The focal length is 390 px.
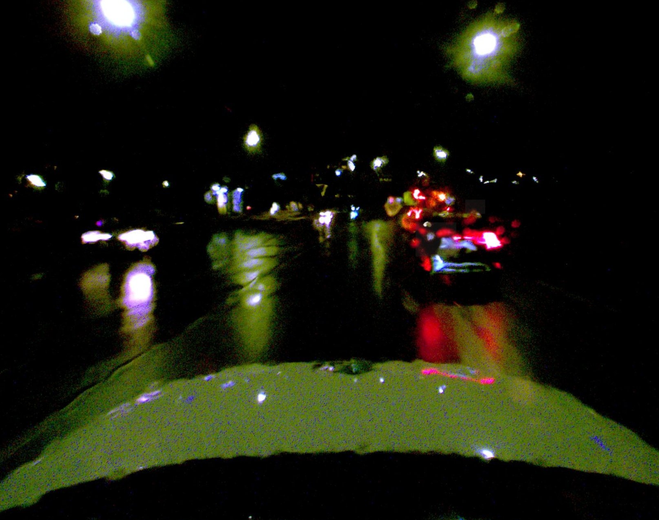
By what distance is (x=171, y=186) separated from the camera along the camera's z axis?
64554 mm

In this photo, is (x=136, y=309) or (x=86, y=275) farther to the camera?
(x=86, y=275)

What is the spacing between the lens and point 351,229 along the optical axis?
183ft

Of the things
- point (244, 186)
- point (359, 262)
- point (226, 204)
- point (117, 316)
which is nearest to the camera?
point (117, 316)

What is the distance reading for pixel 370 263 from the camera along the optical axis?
11992mm

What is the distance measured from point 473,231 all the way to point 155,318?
222 inches

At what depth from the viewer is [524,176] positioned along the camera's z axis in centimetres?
1961

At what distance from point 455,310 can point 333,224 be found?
162ft

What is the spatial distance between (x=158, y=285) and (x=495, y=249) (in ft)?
22.8

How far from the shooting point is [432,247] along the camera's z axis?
7.54 metres

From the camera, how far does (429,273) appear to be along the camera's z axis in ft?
24.7

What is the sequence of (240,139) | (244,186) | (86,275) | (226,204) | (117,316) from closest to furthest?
1. (117,316)
2. (86,275)
3. (240,139)
4. (244,186)
5. (226,204)

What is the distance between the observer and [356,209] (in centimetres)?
5540

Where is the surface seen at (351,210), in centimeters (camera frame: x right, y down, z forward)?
(325, -688, 5554)

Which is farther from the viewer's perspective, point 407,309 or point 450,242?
point 450,242

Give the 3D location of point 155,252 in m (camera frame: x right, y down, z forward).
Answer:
(-6.14, -0.29, 14.24)

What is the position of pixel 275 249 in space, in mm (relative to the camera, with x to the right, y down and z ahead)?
(-2251, -478, 16886)

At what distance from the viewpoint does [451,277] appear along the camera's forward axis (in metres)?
7.47

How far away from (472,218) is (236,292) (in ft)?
15.6

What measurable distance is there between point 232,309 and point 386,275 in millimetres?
4518

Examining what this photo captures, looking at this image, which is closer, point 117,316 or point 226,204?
point 117,316

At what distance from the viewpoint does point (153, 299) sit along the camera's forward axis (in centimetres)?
748

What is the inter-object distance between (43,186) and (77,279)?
689 centimetres
